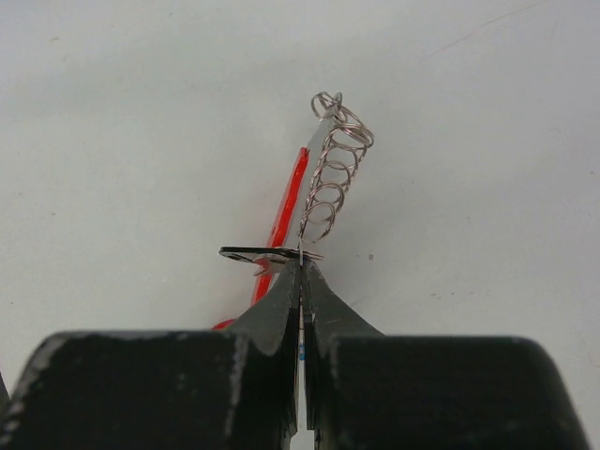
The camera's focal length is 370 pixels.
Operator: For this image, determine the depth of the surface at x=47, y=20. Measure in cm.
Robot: 24.9
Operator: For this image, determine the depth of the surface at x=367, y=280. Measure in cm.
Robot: 27.6
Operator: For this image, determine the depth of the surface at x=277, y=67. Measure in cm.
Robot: 27.9
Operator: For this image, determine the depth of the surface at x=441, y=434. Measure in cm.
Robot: 2.9
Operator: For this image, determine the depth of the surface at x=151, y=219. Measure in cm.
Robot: 25.0
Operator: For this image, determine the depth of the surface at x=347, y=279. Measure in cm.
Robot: 27.3
